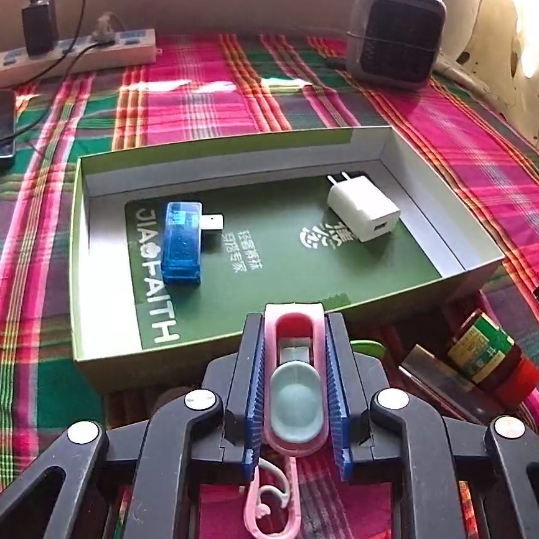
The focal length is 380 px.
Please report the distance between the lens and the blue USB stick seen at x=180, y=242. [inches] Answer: Maybe 8.1 in.
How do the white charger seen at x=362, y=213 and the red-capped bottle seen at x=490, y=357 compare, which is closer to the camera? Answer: Pretty sure it's the red-capped bottle.
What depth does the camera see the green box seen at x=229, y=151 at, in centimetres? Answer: Roughly 26.2 cm.
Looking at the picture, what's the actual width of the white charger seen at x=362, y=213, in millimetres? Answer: It measures about 49 mm.
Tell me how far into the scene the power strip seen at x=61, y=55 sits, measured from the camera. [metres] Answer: Maybe 0.371 m.
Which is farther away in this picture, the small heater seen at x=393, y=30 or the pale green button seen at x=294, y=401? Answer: The small heater is further.
